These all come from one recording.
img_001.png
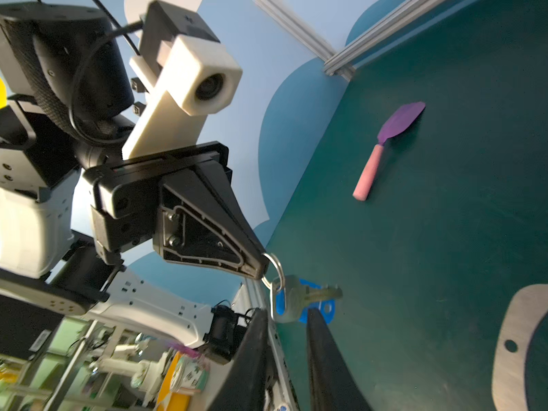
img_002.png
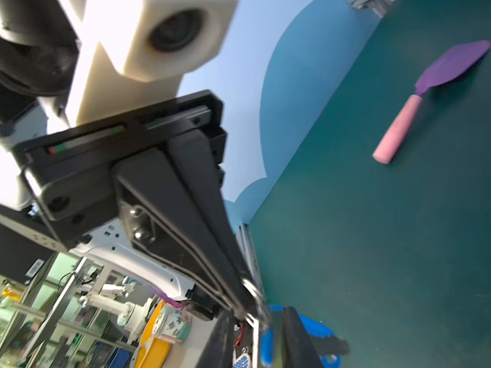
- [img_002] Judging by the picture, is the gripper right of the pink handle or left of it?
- left
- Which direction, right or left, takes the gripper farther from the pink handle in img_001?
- left
